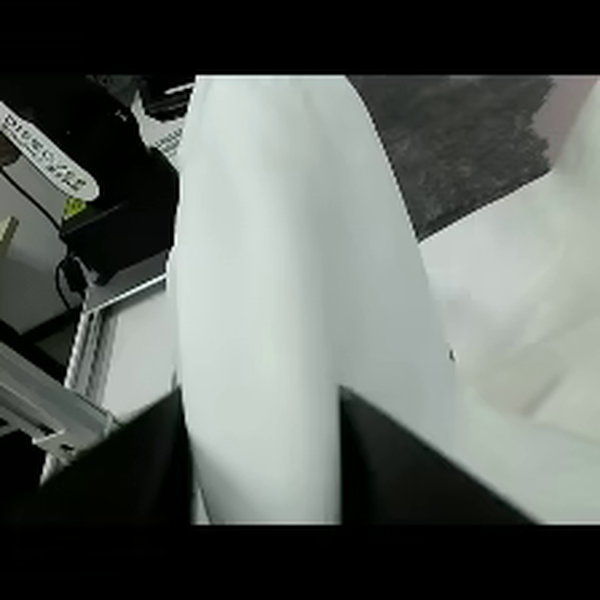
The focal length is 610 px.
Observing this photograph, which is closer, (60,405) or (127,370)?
(60,405)

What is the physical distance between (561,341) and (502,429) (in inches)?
2.78

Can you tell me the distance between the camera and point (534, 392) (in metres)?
0.375

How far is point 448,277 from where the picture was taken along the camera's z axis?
53.0cm

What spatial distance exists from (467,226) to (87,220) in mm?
408

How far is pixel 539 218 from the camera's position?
0.515m

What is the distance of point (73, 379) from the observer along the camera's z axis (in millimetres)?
644

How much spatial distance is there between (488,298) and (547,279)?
4.5 cm

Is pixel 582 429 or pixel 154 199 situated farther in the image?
pixel 154 199

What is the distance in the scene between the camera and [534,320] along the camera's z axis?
0.448 m

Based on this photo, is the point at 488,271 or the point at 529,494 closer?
the point at 529,494

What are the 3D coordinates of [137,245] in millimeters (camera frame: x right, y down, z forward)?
(-144, -99, 717)

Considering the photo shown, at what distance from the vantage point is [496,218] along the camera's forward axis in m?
0.543

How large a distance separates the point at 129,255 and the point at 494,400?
0.471 m

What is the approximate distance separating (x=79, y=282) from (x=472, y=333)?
501 mm

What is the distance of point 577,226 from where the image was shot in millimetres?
477

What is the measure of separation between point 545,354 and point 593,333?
30mm

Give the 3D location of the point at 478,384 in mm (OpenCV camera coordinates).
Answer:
(147, 37, 415)

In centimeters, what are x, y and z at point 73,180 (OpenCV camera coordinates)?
(-20.1, -16.0, 65.8)

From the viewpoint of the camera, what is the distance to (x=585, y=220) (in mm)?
473

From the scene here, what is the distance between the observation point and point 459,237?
0.555 metres
